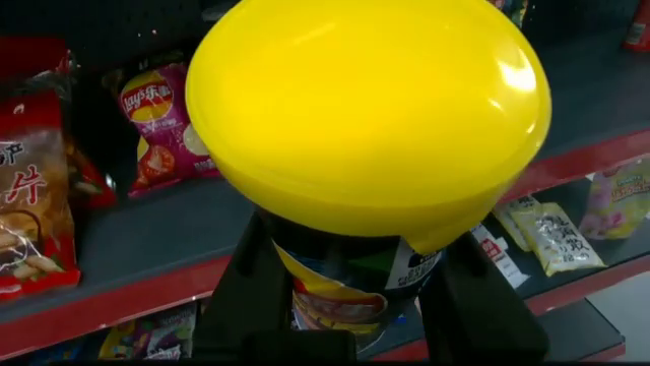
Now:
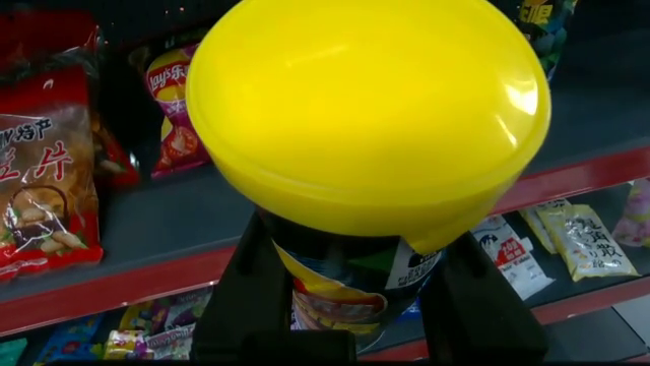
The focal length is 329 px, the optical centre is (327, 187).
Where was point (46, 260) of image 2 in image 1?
[19, 287]
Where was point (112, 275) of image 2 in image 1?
[90, 296]
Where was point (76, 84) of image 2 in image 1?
[48, 108]
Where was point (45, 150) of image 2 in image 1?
[16, 175]
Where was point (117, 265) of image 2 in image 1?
[95, 287]
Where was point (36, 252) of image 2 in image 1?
[8, 279]
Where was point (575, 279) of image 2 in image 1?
[548, 274]
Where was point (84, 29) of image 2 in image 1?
[56, 54]
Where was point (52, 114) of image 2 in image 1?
[23, 138]
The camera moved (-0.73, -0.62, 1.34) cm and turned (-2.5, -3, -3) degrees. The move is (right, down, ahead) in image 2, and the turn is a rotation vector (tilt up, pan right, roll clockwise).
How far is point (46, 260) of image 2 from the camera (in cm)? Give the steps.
In image 1: (19, 287)
Lens distortion: too large to triangulate
Depth by eye ≈ 36.5 cm
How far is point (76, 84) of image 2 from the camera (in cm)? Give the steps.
In image 1: (48, 108)
Lens distortion: small
Without the rotation = (48, 108) rotated by (2.5, 3, 3) degrees = (78, 83)
Disparity in x = 78 - 76 = 2 px, too small to triangulate
Depth by eye ≈ 44.2 cm
